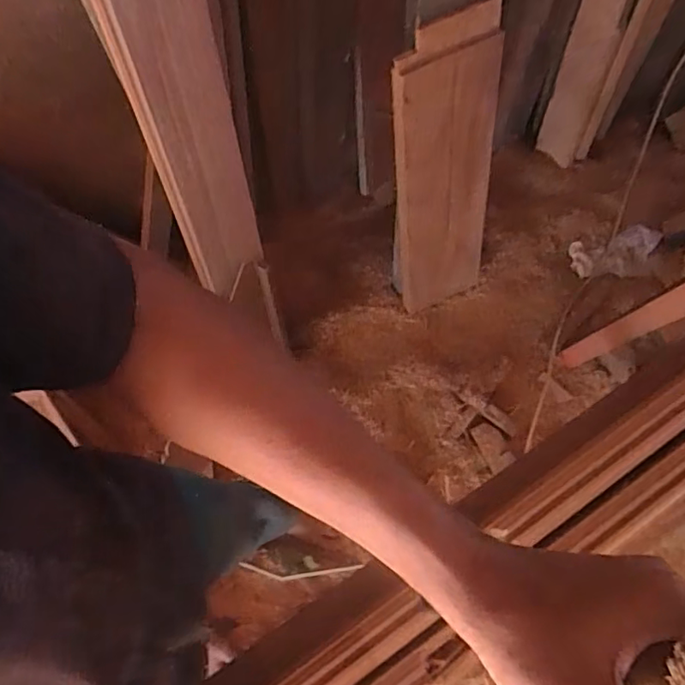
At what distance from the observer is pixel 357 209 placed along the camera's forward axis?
1.40 m

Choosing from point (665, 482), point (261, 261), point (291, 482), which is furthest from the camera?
point (261, 261)

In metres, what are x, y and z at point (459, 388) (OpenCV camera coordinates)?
(0.258, 0.105, 1.263)

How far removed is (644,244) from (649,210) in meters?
0.09

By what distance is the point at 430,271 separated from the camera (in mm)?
1224

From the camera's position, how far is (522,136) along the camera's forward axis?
1321 mm

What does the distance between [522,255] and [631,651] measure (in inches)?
47.70

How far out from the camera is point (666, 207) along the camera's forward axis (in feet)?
4.44

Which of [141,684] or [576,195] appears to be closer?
[141,684]

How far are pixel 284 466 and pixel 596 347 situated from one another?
3.451 feet

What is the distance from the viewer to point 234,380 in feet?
0.95

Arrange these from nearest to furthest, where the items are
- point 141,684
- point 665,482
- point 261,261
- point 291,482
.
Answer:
1. point 291,482
2. point 141,684
3. point 665,482
4. point 261,261

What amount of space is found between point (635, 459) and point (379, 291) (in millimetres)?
860

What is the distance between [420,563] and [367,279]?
3.558 ft

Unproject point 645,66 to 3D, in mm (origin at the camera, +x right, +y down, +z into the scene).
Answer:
(618, -563, 1211)

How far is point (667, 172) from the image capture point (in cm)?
133.0

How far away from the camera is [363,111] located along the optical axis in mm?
1183

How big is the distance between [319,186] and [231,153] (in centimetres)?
58.0

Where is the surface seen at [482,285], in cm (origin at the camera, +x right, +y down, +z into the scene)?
(32.2, -13.2, 132.8)

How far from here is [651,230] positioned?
4.352 feet

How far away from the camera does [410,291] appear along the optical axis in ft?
4.21

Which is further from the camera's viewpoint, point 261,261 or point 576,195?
point 576,195

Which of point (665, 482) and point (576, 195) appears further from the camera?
point (576, 195)
